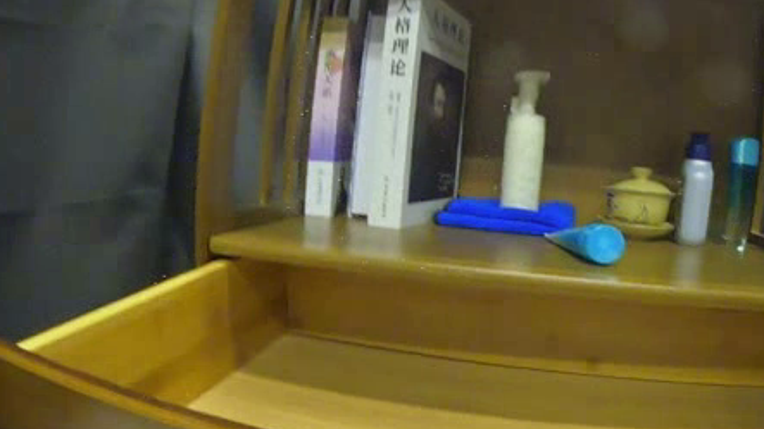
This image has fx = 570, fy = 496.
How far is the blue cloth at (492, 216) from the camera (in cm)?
58.2
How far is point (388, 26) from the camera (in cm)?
49.7
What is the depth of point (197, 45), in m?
0.946
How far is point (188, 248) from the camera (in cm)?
96.3
